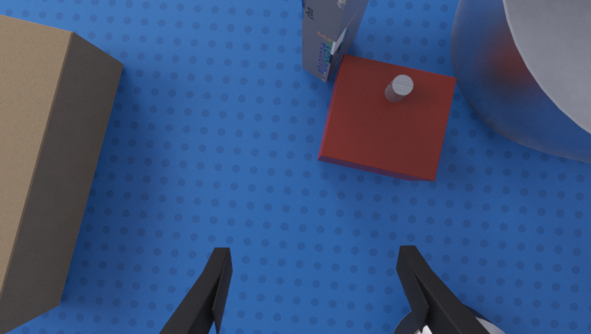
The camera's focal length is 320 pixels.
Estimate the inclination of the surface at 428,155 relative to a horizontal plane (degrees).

0

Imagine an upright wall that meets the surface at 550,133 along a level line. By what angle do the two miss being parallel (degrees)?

5

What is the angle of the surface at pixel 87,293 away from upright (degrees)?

90

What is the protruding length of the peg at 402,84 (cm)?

1.7

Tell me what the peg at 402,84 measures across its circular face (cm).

1.2

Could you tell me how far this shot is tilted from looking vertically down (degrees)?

2

